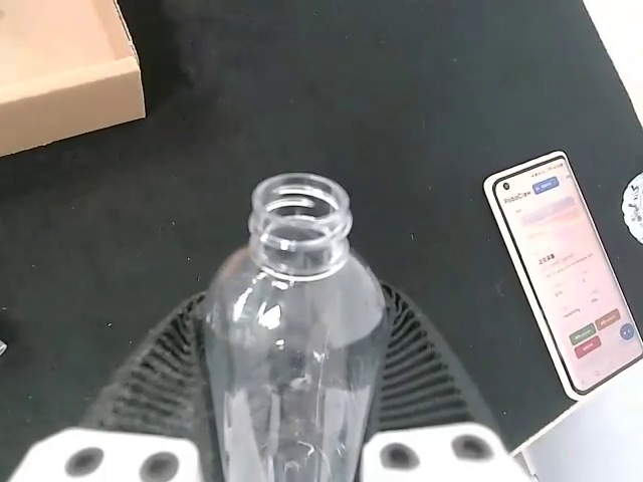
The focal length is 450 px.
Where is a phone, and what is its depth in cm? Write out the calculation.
Location: (562, 265)
Endpoints: (521, 164), (609, 379)
Apparent size = √((609 - 521)² + (379 - 164)²) = 232 px
Physical size ≈ 15.5 cm
Distance = focal length · physical size / apparent size = 450 · 15.5 / 232 = 30.1 cm
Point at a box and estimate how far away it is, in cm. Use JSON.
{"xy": [61, 84], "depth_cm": 20.2}
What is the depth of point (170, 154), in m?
0.255
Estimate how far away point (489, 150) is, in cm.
31.0
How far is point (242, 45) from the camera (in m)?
0.276
